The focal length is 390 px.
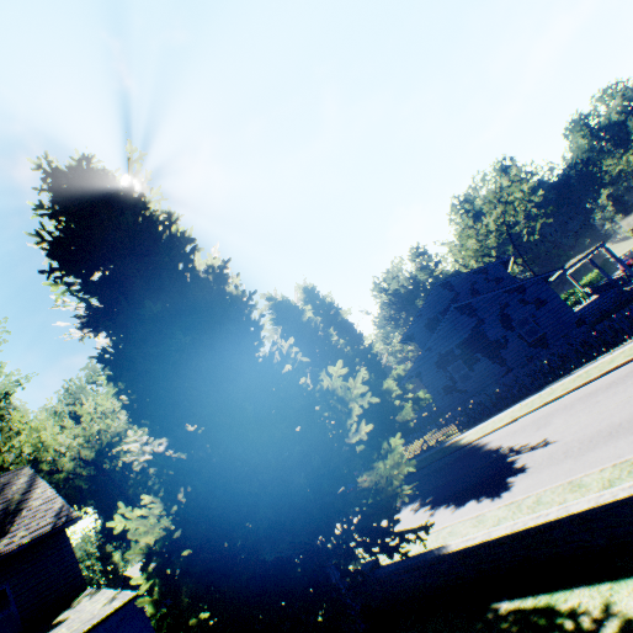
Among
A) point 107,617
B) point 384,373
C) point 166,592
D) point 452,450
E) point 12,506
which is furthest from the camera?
point 384,373

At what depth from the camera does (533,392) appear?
21414mm

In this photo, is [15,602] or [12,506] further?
[12,506]

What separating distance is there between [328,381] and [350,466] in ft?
6.69

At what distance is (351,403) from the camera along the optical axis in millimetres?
10517

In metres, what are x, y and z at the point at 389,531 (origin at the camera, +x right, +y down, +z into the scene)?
(1.57, 4.73, 8.84)

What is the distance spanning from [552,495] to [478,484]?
4616 mm

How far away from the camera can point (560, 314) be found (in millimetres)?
25695

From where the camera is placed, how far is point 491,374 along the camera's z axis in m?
27.1

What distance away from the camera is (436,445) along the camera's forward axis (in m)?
25.4

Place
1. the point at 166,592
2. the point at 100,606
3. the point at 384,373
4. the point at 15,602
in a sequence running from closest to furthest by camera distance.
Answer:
the point at 166,592
the point at 100,606
the point at 15,602
the point at 384,373

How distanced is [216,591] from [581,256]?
31.5m

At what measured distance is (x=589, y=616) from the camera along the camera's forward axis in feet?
18.5

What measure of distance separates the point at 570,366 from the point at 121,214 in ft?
75.3

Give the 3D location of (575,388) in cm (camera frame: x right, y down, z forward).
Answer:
(1054, 296, 1704)

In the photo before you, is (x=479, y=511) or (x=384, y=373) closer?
(x=479, y=511)

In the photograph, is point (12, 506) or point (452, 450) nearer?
point (12, 506)

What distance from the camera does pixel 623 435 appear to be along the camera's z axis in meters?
10.2

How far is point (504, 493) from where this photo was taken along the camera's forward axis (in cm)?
1157

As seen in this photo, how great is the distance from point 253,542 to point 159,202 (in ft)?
32.9

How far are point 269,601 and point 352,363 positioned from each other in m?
21.8

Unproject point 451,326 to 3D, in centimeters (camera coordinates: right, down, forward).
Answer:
(923, 73, 2814)

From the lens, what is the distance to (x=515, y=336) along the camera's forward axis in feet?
87.3
